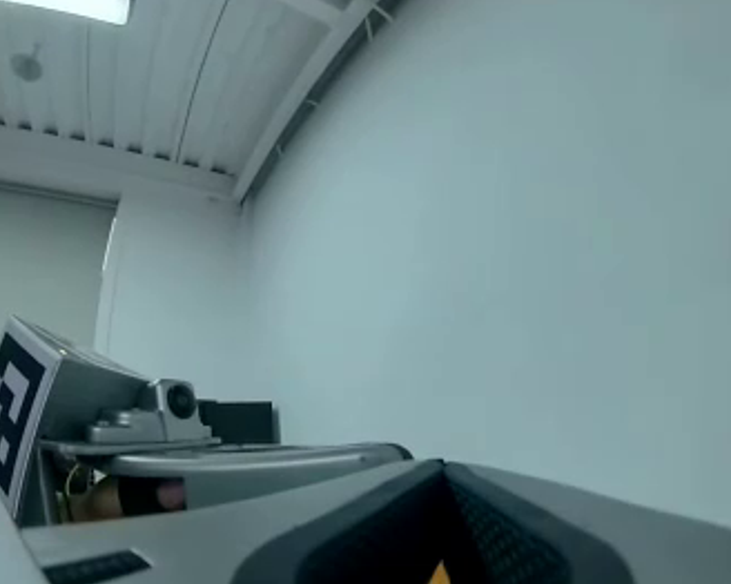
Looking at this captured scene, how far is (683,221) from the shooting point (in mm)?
372

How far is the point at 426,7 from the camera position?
3.761 ft

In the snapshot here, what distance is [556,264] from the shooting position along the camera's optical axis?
0.58 meters

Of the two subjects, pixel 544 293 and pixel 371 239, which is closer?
pixel 544 293

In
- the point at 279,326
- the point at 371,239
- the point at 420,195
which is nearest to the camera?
the point at 420,195

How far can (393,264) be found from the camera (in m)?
1.09

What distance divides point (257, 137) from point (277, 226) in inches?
38.05

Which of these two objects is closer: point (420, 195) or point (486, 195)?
point (486, 195)

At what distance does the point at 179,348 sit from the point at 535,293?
8.989 ft

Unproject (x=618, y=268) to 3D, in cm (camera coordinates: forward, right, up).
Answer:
(46.8, 42.9, 4.0)

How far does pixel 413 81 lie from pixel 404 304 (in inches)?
33.33

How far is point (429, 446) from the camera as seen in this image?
836mm

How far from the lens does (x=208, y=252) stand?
2.96 metres

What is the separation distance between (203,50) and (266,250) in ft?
4.57

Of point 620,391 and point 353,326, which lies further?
point 353,326

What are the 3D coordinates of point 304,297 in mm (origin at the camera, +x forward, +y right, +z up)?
(1718, -307, -28)

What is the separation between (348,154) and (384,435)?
3.934ft

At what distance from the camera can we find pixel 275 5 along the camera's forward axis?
154.7 cm

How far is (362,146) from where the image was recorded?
1.41 meters

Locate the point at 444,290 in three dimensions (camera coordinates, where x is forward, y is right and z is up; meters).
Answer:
(0.858, 0.204, 0.003)

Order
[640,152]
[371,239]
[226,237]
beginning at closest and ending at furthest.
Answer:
[640,152] → [371,239] → [226,237]

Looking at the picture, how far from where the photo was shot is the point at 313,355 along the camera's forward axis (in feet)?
5.07

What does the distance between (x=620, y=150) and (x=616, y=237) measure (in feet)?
0.57
